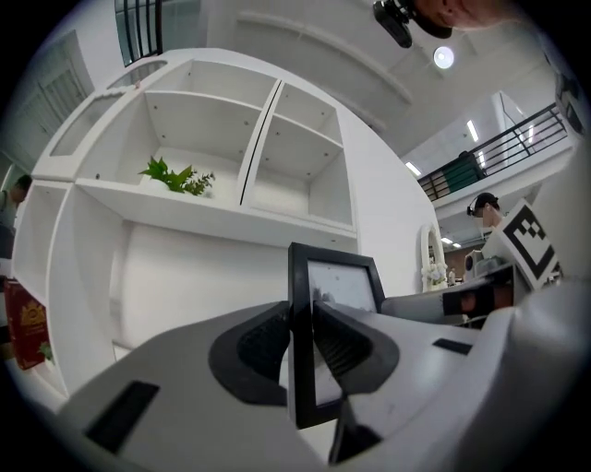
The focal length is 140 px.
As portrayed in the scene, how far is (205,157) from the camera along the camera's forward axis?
0.43 metres

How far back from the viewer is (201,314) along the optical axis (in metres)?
0.36

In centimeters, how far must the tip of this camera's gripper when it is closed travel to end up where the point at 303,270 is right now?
2.4

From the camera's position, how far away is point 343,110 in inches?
42.24

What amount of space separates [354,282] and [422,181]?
4817mm

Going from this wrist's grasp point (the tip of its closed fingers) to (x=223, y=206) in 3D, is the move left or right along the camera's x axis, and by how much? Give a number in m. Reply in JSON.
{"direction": "left", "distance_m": 0.137}

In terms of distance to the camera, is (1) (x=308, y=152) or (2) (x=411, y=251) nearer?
(1) (x=308, y=152)

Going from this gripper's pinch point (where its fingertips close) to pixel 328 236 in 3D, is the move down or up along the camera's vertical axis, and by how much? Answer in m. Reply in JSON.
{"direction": "up", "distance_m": 0.050}

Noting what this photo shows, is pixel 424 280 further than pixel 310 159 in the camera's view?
Yes

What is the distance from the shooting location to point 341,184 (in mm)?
413

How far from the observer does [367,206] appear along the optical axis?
767 millimetres

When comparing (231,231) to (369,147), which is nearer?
(231,231)

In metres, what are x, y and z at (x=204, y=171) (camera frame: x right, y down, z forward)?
(-0.345, -0.231, 0.425)

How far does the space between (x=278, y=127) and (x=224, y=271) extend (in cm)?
49.0

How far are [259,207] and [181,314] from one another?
1.445ft

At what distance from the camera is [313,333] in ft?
0.33

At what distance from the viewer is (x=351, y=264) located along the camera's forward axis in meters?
0.13

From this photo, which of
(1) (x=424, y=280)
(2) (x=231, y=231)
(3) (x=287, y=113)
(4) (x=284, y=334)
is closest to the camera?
(4) (x=284, y=334)

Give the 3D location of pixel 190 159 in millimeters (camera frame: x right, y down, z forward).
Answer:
(-409, -287, 407)

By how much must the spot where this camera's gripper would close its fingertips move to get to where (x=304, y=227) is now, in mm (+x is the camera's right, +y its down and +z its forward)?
(2, -70, 176)

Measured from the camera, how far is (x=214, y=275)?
1.339ft

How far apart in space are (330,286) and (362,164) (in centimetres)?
102.1

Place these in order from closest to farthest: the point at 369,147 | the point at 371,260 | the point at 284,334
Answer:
the point at 284,334 → the point at 371,260 → the point at 369,147

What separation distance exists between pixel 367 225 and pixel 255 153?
0.67 meters

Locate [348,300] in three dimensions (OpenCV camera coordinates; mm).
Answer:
(46, 61, 120)

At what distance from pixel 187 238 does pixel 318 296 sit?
48.8 cm

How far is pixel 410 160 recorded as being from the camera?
374.5cm
